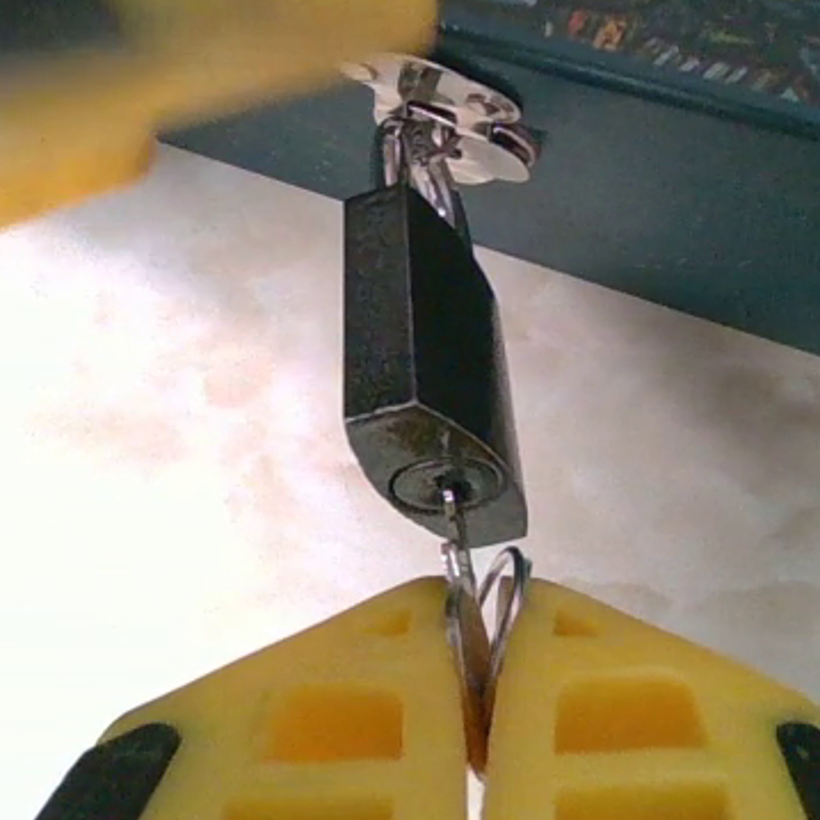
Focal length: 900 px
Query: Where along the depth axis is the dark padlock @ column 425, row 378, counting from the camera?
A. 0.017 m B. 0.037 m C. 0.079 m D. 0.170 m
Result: C
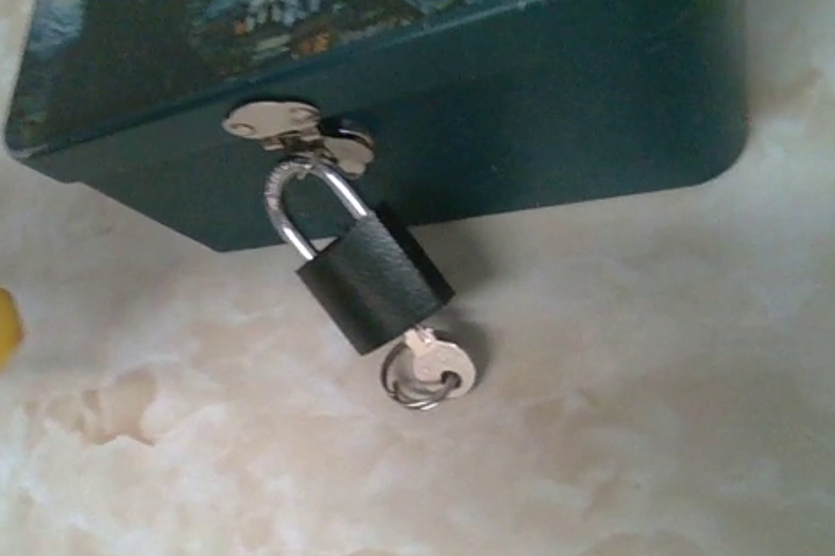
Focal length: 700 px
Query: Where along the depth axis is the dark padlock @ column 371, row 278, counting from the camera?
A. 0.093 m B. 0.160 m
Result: B
